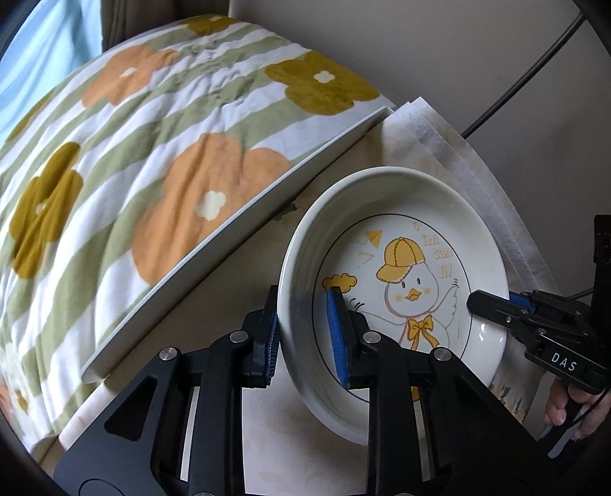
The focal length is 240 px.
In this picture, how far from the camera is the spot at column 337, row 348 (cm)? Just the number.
8.1

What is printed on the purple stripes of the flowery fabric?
The stripes on the flowery fabric are green and white, not purple, and large orange and mustard flowers are printed over them.

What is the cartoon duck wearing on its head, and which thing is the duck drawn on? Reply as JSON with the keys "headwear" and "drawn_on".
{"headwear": "yellow cap", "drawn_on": "white dish"}

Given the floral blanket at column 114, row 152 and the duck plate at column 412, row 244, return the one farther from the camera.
floral blanket

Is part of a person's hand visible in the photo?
Yes, part of a person's hand can be seen at the right side of the photo.

